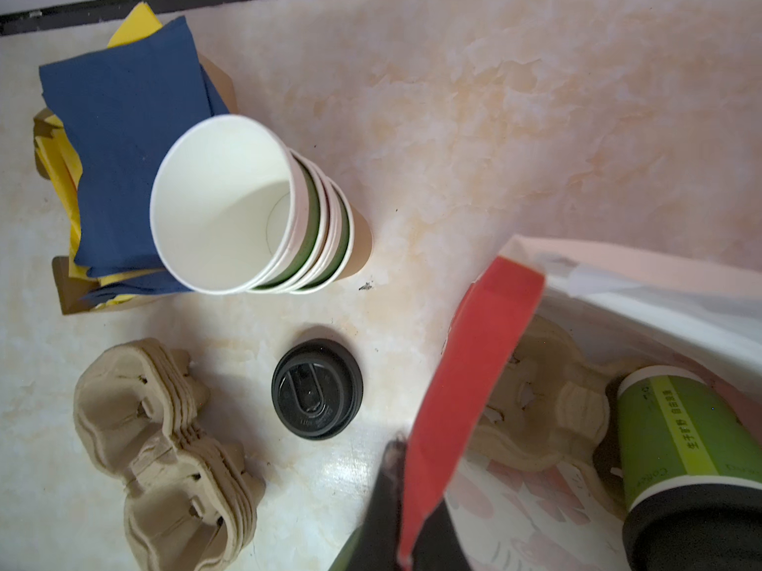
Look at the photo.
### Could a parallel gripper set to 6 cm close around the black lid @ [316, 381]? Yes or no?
No.

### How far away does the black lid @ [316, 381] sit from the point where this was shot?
Maybe 31.0 cm.

